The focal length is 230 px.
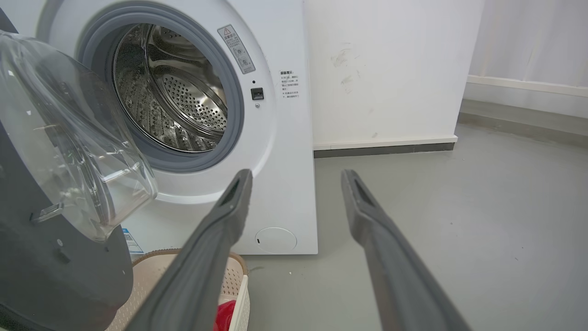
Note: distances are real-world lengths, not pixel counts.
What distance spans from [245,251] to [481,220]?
2.488ft

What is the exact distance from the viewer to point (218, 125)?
902mm

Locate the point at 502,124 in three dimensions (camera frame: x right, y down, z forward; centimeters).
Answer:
(118.1, -21.9, 122.3)

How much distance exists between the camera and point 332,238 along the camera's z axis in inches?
28.90

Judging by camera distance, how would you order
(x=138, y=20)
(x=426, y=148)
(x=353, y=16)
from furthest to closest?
(x=426, y=148) → (x=353, y=16) → (x=138, y=20)

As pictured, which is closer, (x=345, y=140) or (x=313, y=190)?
(x=313, y=190)

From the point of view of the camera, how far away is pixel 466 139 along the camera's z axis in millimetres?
1168

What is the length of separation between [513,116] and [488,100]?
0.526 feet

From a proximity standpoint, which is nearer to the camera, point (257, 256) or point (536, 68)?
point (257, 256)

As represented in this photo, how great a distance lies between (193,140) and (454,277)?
3.043 ft

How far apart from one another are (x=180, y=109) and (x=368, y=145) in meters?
0.839

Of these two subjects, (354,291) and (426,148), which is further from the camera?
(426,148)

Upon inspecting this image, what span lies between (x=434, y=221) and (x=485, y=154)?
1.845 ft

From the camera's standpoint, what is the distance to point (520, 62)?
3.638ft

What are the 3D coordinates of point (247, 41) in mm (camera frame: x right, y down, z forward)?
(-75, -211, 389)

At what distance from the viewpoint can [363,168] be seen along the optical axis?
1.040 meters

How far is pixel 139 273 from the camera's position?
1.768ft

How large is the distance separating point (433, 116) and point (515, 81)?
0.615m

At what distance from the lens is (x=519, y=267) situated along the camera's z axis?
571mm

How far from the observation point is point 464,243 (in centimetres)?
65.8

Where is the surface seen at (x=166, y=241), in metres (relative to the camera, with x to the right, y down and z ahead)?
(-0.366, 0.228, 0.662)

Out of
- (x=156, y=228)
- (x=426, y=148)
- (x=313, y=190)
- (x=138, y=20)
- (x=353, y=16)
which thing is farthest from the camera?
(x=426, y=148)

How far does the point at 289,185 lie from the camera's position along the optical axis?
0.523 meters
